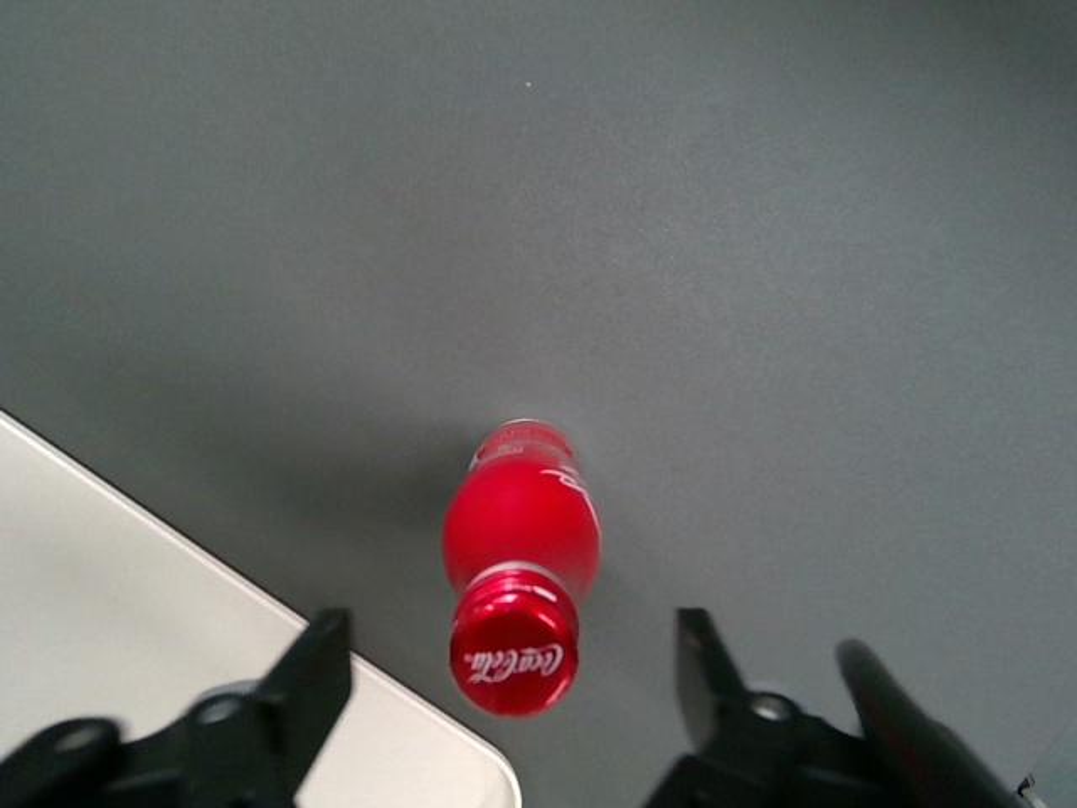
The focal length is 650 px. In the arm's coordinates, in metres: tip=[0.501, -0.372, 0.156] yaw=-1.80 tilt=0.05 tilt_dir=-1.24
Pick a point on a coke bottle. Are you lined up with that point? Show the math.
Coke bottle: at (520, 534)
Where the gripper would land: (505, 627)
Error right in the image ≈ 0.004 m
Error up in the image ≈ 0.019 m
Image right, in the arm's axes = (cos(yaw), sin(yaw)) = (cos(-1.80), sin(-1.80)) = (-0.227, -0.974)
Image up, in the arm's axes = (-sin(yaw), cos(yaw)) = (0.974, -0.227)
Move = error right · image right + error up · image up = 0.004 · (-0.227, -0.974) + 0.019 · (0.974, -0.227) = (0.018, -0.008) m
Target = tip + move = (0.501, -0.372) + (0.018, -0.008) = (0.519, -0.380) m
Length of the move = √(0.018² + (-0.008)²) = 0.01970 m
Lined up (within 0.02 m)? 0.01970 < 0.02, so yes
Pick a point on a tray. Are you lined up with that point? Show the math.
Tray: at (153, 621)
Where the gripper would land: (505, 627)
Error right in the image ≈ -0.172 m
Error up in the image ≈ -0.061 m
Image right, in the arm's axes = (cos(yaw), sin(yaw)) = (cos(-1.80), sin(-1.80)) = (-0.227, -0.974)
Image up, in the arm's axes = (-sin(yaw), cos(yaw)) = (0.974, -0.227)
Move = error right · image right + error up · image up = -0.172 · (-0.227, -0.974) + (-0.061) · (0.974, -0.227) = (-0.020, 0.181) m
Target = tip + move = (0.501, -0.372) + (-0.020, 0.181) = (0.481, -0.191) m
Length of the move = √((-0.020)² + 0.181²) = 0.182 m
Lined up (within 0.02 m)? 0.182 ≥ 0.02, so no
